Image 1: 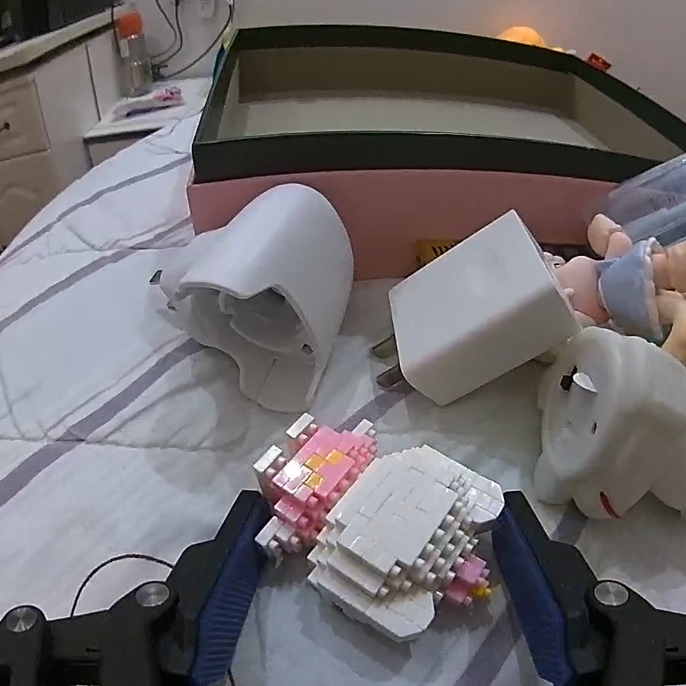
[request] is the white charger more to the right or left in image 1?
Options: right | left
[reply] right
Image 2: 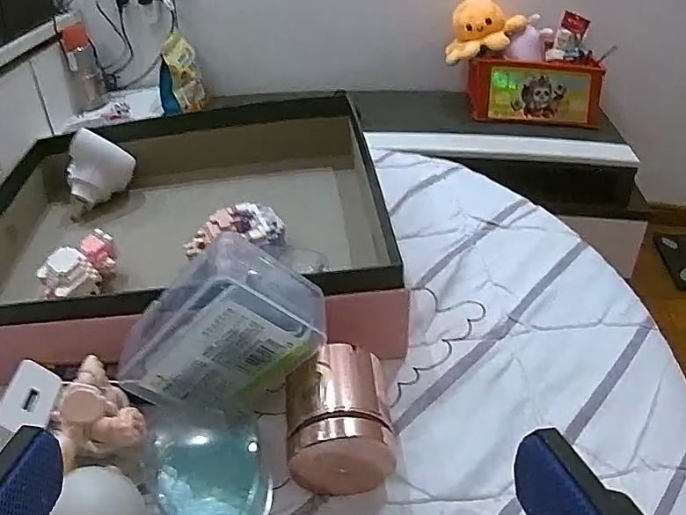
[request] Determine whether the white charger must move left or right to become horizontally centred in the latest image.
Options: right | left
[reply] right
